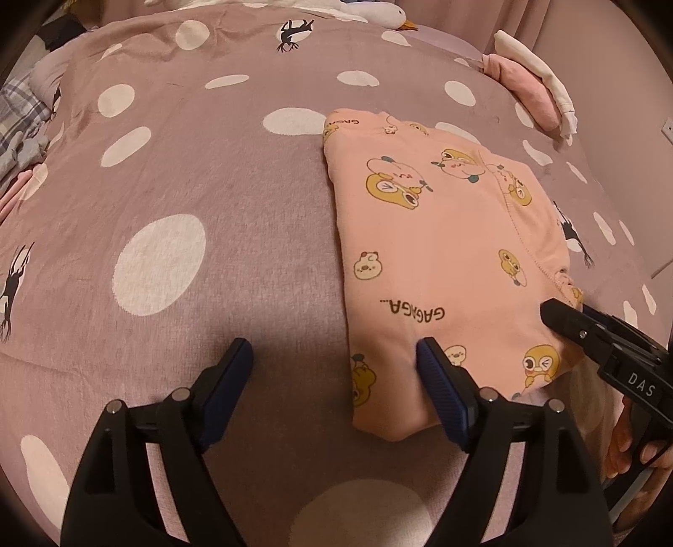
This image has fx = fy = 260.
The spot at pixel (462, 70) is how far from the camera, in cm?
36.3
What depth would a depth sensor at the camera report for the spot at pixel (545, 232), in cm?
15.5
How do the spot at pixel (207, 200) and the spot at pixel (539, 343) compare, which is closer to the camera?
spot at pixel (539, 343)
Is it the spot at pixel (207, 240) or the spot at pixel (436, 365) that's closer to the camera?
spot at pixel (436, 365)
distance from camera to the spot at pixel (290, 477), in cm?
8.2
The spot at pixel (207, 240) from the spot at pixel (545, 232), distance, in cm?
24.4
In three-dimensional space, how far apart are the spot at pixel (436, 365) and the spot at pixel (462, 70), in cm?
58.1
